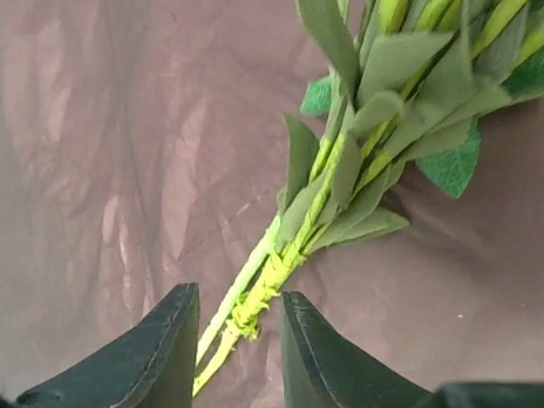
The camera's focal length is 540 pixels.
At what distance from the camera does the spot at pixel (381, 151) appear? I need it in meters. 0.133 m
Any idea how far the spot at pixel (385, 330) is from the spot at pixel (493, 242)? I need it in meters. 0.046 m
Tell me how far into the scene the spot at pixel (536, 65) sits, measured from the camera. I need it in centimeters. 12.5 cm
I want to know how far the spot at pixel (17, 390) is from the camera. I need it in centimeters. 33.9 cm
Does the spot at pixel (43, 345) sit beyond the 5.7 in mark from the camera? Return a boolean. true
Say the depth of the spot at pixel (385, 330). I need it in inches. 6.9 in
